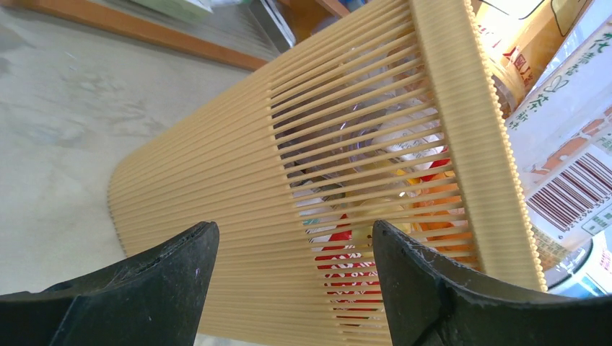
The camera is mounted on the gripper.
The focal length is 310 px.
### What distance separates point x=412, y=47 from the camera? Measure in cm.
14.4 centimetres

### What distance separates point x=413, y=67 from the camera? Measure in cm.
14.4 centimetres

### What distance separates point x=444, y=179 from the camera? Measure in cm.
13.7 centimetres

